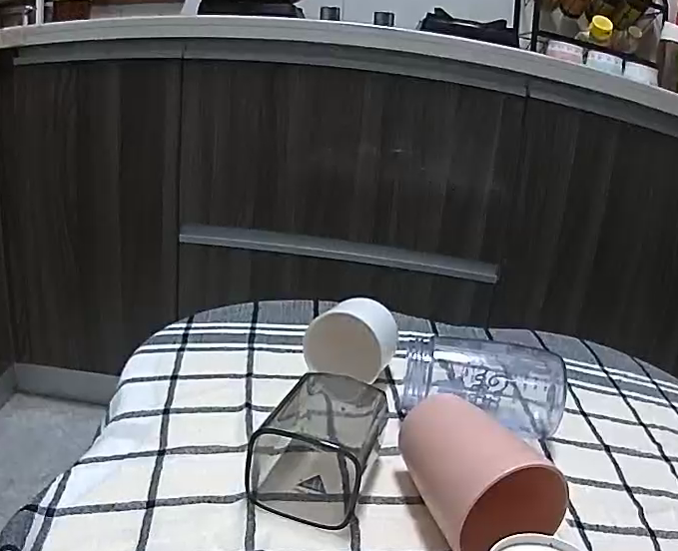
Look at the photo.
[INFO] the point at [21, 59] observed depth (m): 1.03
[INFO] more remote of the point at [459, 281] and the white cup at [348, 336]: point at [459, 281]
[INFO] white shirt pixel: Not in this picture
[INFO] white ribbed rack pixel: Not in view
[INFO] the point at [598, 454] camera distance (m): 0.46
[INFO] pixel of the pink cup: [478, 474]
